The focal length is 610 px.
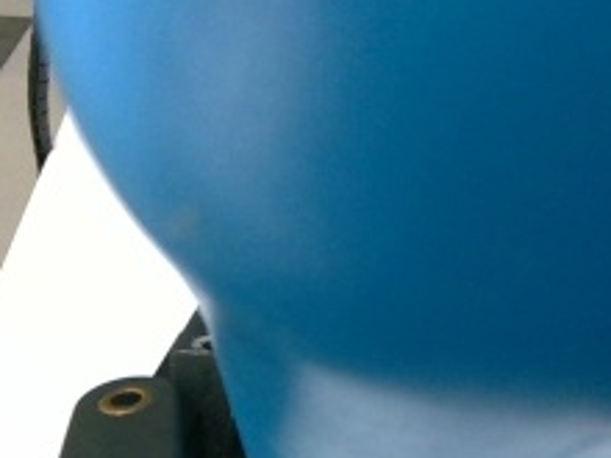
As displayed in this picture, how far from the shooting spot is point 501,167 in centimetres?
3.8

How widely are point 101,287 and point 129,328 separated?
31 millimetres

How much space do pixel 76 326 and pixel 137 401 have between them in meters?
0.239

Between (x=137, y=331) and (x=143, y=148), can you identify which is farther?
(x=137, y=331)

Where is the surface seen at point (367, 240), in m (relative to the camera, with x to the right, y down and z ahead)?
(0.004, 0.001, 0.042)

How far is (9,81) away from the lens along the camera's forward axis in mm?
1468

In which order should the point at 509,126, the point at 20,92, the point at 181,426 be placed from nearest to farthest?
the point at 509,126
the point at 181,426
the point at 20,92

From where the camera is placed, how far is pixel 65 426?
0.265 meters

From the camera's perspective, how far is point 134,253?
0.327 meters

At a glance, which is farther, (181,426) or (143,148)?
(181,426)

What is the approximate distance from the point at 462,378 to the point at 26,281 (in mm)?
313

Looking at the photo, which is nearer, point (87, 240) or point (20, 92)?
point (87, 240)

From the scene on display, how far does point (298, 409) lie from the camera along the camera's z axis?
0.056m

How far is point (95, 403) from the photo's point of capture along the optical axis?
0.247ft

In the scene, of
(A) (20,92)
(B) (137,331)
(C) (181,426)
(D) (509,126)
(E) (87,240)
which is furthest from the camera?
(A) (20,92)

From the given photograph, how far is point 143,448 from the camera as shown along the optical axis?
67mm

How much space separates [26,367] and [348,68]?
11.32 inches

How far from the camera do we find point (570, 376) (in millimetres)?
44

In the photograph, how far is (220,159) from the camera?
0.143 feet

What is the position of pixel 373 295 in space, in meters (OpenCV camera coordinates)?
(0.005, 0.005, 0.043)

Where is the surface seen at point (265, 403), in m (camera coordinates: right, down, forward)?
(-0.004, 0.017, 0.060)
